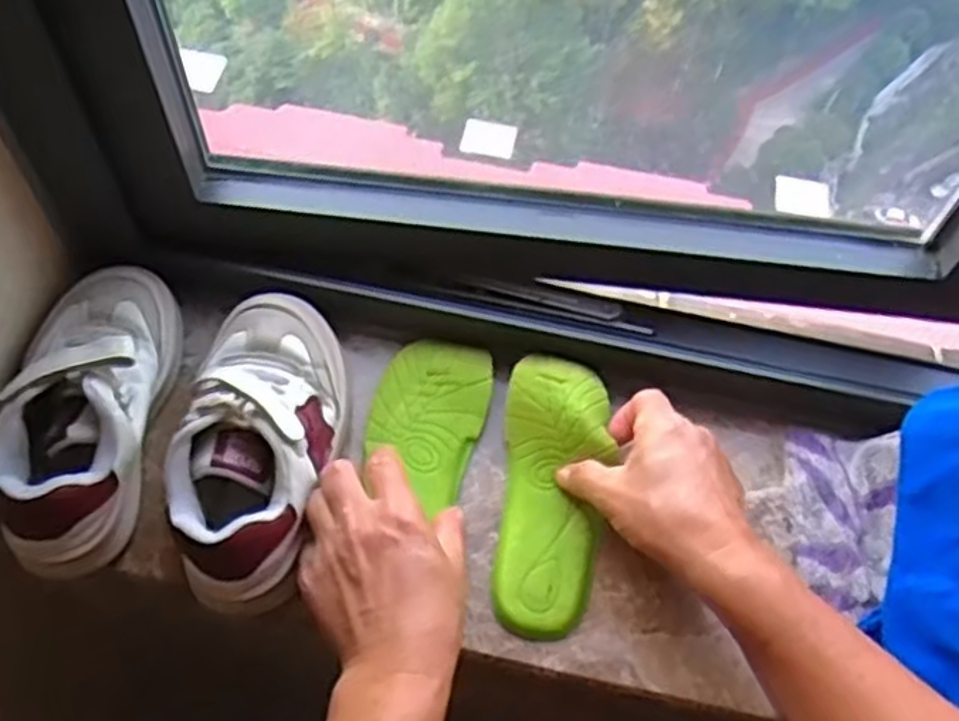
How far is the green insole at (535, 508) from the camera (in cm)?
53.4
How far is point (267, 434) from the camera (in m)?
0.475
